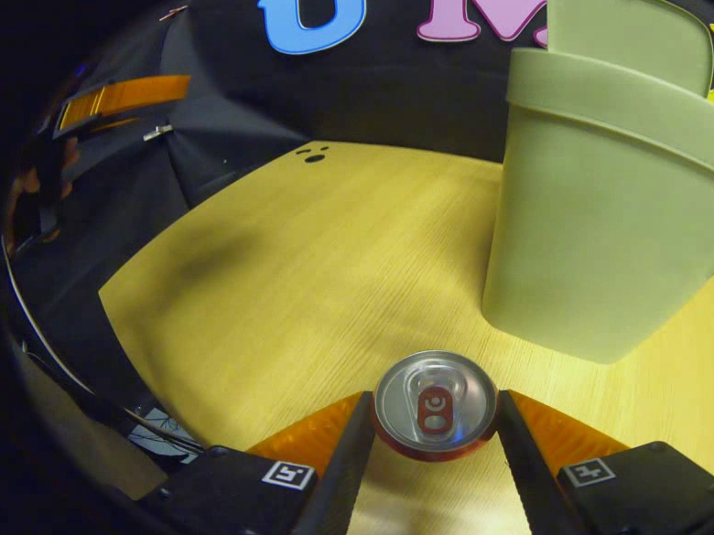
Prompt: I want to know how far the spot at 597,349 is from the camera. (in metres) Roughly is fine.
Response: 0.18

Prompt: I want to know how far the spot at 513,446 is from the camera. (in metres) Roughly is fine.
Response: 0.08

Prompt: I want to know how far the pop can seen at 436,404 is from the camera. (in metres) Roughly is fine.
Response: 0.10

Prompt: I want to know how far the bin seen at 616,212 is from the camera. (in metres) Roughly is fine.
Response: 0.11

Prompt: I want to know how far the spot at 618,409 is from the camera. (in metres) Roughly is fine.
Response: 0.15

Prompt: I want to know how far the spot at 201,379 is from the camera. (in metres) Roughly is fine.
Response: 0.28

